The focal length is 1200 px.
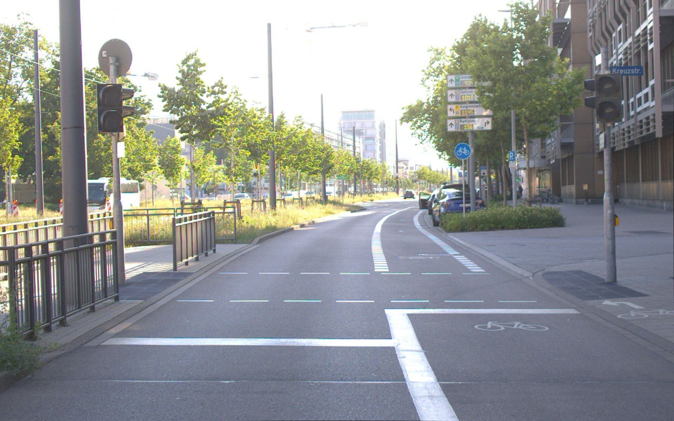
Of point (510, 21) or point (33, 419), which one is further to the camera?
point (510, 21)

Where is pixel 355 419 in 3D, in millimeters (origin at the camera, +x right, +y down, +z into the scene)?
(137, 1408, 7980)

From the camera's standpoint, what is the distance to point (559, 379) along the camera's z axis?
9610mm

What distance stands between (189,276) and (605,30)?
60.1 metres

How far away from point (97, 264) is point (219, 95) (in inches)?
815

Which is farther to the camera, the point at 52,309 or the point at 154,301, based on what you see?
the point at 154,301

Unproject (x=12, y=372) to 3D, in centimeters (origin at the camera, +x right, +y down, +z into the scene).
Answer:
(-244, 125, 911)

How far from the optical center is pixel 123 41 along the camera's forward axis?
18573 millimetres

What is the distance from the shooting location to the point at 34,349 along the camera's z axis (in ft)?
31.0

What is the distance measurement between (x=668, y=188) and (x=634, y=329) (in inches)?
1868

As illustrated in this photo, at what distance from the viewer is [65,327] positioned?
1285 centimetres

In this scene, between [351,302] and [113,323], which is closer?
[113,323]

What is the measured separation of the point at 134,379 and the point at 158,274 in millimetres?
10922

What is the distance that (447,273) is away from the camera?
821 inches

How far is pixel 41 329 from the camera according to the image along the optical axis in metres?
11.7

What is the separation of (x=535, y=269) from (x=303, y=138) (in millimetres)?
44797

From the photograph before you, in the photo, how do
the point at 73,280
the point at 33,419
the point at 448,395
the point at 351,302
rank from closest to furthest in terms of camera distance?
1. the point at 33,419
2. the point at 448,395
3. the point at 73,280
4. the point at 351,302

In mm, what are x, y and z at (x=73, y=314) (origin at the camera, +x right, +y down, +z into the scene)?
(-2845, 1170, 13084)

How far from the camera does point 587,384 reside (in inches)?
368

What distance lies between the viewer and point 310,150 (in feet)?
248

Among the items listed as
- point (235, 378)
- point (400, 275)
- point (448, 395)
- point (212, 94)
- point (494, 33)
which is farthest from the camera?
point (494, 33)

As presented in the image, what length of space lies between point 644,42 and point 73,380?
2048 inches

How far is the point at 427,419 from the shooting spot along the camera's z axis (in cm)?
795
